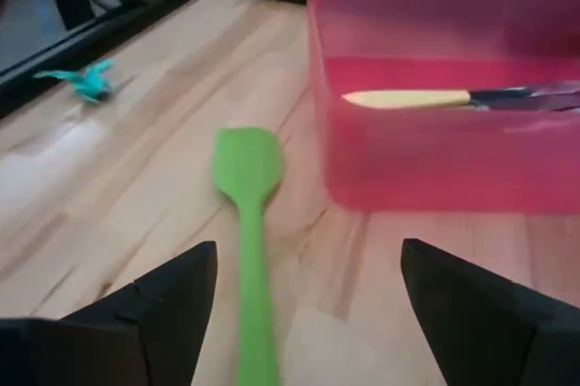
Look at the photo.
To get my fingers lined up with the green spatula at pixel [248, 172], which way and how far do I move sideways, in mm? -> Left by 30 mm
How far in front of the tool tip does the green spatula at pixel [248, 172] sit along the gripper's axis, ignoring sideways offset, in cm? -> ~9.4 cm
